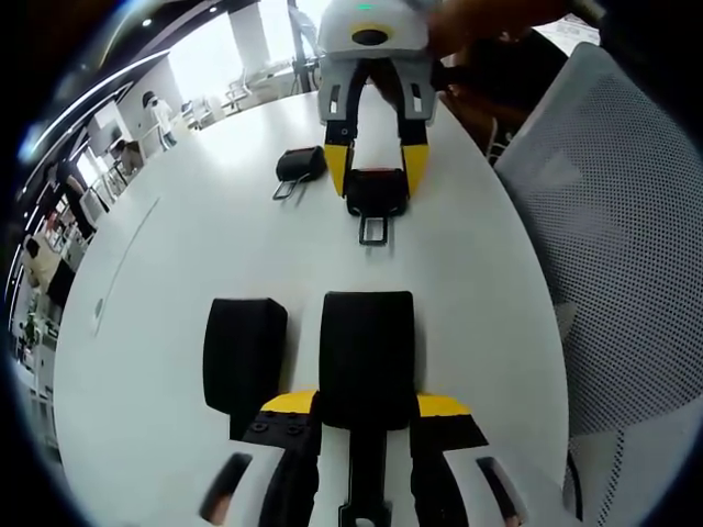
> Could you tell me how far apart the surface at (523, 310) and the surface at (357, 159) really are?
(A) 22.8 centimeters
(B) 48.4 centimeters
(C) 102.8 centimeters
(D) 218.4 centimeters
A
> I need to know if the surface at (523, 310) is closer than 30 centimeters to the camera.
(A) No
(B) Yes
B
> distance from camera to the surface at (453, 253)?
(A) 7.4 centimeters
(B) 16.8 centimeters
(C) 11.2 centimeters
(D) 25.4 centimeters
B
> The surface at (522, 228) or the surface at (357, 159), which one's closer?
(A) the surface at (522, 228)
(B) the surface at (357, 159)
A
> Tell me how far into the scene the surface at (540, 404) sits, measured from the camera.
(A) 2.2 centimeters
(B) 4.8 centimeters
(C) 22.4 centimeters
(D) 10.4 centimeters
D
